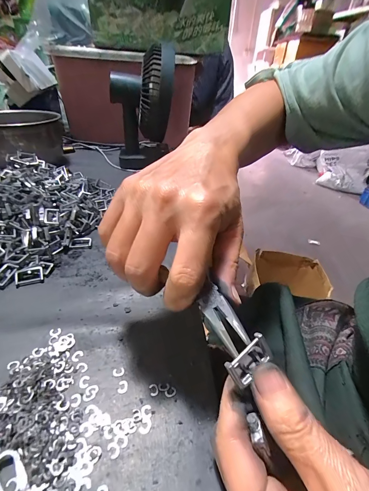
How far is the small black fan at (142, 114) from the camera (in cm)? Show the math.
Endpoints: (147, 50), (147, 166)
Physical size ≈ 23.6 cm
Apparent size = 166 - 50 = 116 px
Focal length ≈ 260 px
Distance = focal length × physical size / apparent size = 260 × 23.6 / 116 = 52.9 cm
